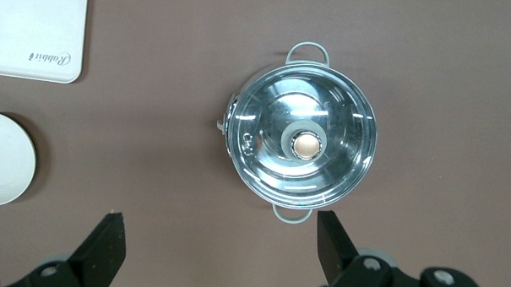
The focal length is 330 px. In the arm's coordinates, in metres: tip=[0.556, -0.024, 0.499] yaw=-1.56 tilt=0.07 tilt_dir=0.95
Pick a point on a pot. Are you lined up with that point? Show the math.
Pot: at (297, 127)
Going straight down, the gripper lands at: (248, 115)
Gap right in the picture ≈ 0.078 m
Gap up in the picture ≈ -0.010 m
Picture right, in the arm's axes = (cos(yaw), sin(yaw)) = (cos(-1.56), sin(-1.56)) = (0.011, -1.000)
Picture up, in the arm's axes = (-sin(yaw), cos(yaw)) = (1.000, 0.011)
Move = gap right × picture right + gap up × picture up = 0.078 × (0.011, -1.000) + (-0.010) × (1.000, 0.011) = (-0.009, -0.078) m
New position = tip + move = (0.556, -0.024) + (-0.009, -0.078) = (0.547, -0.102) m
Distance to move = √((-0.009)² + (-0.078)²) = 0.079 m
Lined up (within 0.02 m)? 0.079 ≥ 0.02, so no
